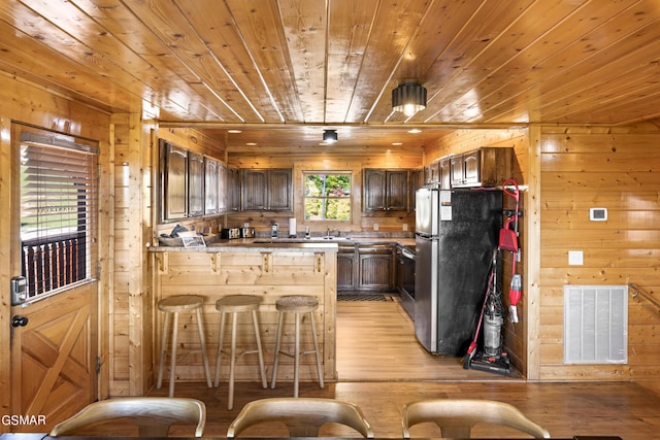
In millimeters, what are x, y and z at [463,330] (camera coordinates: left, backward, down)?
(-1367, -4242, 1130)

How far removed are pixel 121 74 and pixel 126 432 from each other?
242 centimetres

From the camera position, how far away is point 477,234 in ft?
13.8

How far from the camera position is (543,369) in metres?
3.79

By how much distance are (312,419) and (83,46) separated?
2012mm

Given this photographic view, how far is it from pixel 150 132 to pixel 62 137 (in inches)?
33.1

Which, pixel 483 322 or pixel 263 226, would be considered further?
pixel 263 226

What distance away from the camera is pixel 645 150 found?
3.75m

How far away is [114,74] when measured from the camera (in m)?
2.46

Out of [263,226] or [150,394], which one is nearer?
[150,394]

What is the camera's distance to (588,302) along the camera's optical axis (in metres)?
3.79

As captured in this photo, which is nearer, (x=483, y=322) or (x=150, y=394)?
(x=150, y=394)

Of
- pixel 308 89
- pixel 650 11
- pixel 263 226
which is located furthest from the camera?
pixel 263 226

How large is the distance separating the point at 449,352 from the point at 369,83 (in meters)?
2.92

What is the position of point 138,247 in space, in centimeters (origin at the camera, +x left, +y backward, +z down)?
(157, -341, 23)

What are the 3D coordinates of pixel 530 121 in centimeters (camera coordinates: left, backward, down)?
(-178, -367, -88)

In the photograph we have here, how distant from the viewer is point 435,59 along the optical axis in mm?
2174

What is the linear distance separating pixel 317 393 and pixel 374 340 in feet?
4.63

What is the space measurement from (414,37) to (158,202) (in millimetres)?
2797

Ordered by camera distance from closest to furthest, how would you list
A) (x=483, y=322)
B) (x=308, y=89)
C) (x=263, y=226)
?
(x=308, y=89), (x=483, y=322), (x=263, y=226)

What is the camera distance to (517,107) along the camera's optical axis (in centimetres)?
321

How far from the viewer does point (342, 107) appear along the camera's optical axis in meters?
3.30

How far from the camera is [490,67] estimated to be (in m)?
2.30
